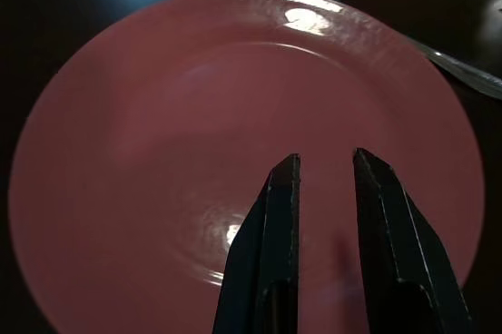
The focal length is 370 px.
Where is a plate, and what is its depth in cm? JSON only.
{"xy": [182, 127], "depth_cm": 18.5}
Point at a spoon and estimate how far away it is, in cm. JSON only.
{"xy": [470, 75], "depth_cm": 22.8}
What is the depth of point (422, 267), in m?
0.067
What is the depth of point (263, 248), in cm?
7.0
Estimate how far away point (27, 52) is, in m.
0.203
